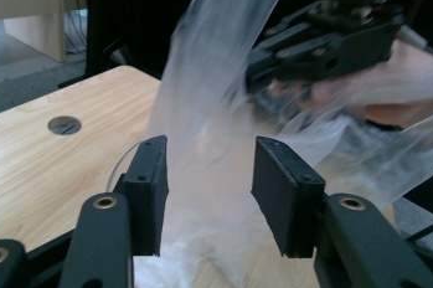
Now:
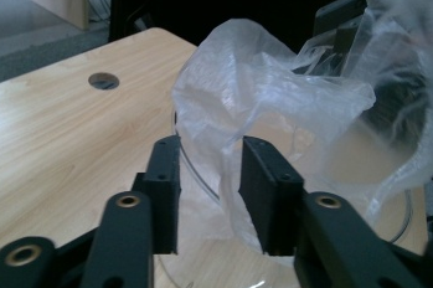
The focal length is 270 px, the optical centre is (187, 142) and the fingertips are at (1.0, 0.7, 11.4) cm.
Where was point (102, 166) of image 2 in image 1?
[54, 224]
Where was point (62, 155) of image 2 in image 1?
[10, 214]
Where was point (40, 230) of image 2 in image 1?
out of view
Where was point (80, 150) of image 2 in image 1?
[30, 207]
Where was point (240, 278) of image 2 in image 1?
out of view
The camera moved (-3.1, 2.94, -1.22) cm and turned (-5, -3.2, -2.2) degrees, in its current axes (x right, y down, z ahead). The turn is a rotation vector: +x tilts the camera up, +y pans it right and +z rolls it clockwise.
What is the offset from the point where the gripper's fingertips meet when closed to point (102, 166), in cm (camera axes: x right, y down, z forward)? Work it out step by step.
In image 1: (54, 224)
Lens distortion: small
Corrected for the turn = (54, 224) rotated by (5, 3.2, 2.2) degrees = (72, 193)
Disparity in x = 72 − 102 = -30 px
Pixels from centre = 72 − 187 = -115 px
Depth = (focal length × move right − pixels from centre × move ahead) / disparity = (270 × (-3.1) − (-115) × (-1.22)) / (-30) = (-837 − 140.3) / (-30) = -977.3 / (-30) = 32.6 cm
Right of the camera = (x − centre x) × depth / focal length = (102 − 187) × 32.6 / 270 = -10.3 cm
Down from the camera = (y − centre y) × depth / focal length = (166 − 142) × 32.6 / 270 = 2.9 cm
Offset = (right, down, depth) − fingertips = (-10.3, 2.9, 32.6) − (1.0, 0.7, 11.4) = (-11.3, 2.2, 21.2) cm
Would closing now pinch that exact spot? no
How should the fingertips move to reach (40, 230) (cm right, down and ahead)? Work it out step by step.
In image 1: out of view, so can't triangulate
Depth ≈ 25.7 cm
Right of the camera = (x − centre x) × depth / focal length = (40 − 187) × 25.7 / 270 = -14.0 cm
Down from the camera = (y − centre y) × depth / focal length = (230 − 142) × 25.7 / 270 = 8.4 cm
Offset = (right, down, depth) − fingertips = (-14.0, 8.4, 25.7) − (1.0, 0.7, 11.4) = (-15.0, 7.7, 14.3) cm
Would closing now pinch that exact spot? no
